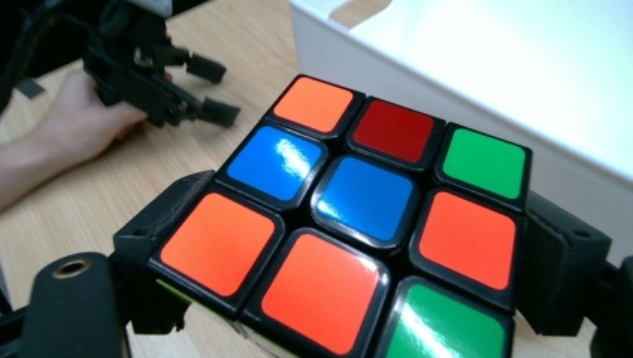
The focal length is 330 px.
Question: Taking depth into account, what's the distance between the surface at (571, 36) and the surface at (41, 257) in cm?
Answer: 45.1 cm

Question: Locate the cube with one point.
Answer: (351, 214)

